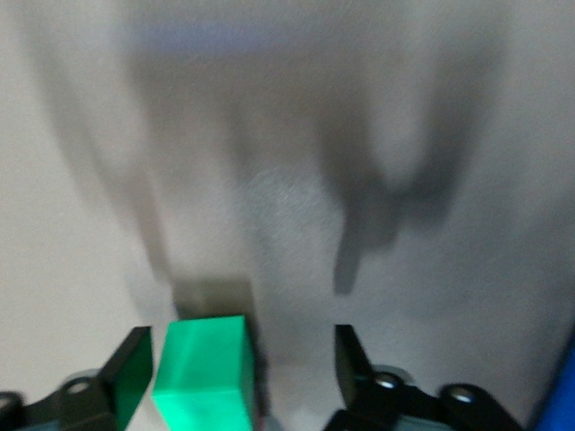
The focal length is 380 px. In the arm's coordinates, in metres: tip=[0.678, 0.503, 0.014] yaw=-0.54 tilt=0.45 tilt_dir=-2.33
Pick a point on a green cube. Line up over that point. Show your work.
Green cube: pixel (203, 373)
Going straight down, the gripper lands at: (243, 336)
Error right in the image: about -0.014 m
Error up in the image: about 0.000 m
Image right, in the arm's axes = (cos(yaw), sin(yaw)) = (cos(-0.54), sin(-0.54)) = (0.858, -0.514)
Image up, in the arm's axes = (-sin(yaw), cos(yaw)) = (0.514, 0.858)
Move = error right * image right + error up * image up = -0.014 * (0.858, -0.514) + 0.000 * (0.514, 0.858) = (-0.012, 0.007) m
Target = tip + move = (0.678, 0.503) + (-0.012, 0.007) = (0.666, 0.510) m
Length of the move = sqrt((-0.012)^2 + 0.007^2) = 0.014 m
Lined up to begin with (within 0.02 m)? 0.014 < 0.02, so yes
